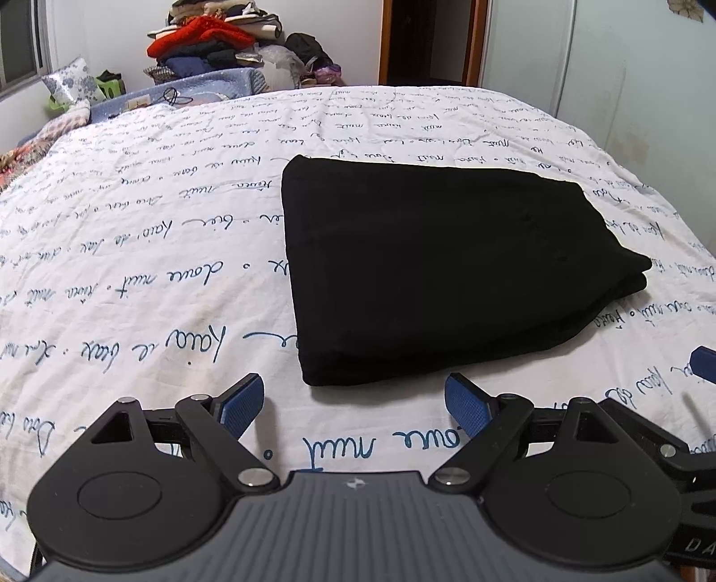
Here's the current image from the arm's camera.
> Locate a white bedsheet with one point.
(134,250)
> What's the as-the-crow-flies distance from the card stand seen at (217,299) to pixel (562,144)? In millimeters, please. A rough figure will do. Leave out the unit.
Card stand not visible
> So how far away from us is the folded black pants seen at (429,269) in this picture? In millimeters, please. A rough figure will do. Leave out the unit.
197
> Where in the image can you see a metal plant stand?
Not in view
